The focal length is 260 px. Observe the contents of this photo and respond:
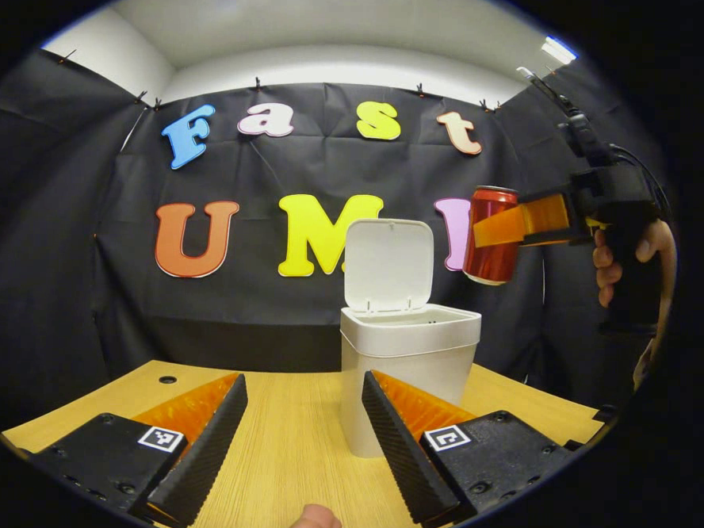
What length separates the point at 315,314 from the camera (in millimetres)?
747

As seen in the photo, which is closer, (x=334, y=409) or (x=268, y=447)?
(x=268, y=447)

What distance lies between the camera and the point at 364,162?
0.887m

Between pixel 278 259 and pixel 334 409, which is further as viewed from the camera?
pixel 278 259

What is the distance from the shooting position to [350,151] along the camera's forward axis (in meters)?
0.884

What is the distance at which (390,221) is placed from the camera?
486 mm

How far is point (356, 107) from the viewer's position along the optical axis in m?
0.922

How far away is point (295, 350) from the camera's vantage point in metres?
0.708

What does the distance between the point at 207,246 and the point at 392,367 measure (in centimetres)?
71.0

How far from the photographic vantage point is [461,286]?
32.89 inches

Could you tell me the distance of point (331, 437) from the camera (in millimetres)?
367

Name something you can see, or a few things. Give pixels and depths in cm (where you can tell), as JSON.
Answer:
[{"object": "red pop can", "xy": [490, 265]}, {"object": "white garbage bin", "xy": [409, 361], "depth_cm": 28.9}, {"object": "wooden table", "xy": [288, 448], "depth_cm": 31.7}]

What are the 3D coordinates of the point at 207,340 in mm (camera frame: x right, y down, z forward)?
(-443, 274, 663)

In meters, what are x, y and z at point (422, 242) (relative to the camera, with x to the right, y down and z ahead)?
(0.145, -0.048, 0.501)

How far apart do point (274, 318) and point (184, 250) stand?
0.399 meters

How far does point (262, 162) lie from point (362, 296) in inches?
26.68

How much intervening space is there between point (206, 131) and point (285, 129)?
326mm

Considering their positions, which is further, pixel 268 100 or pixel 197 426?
pixel 268 100
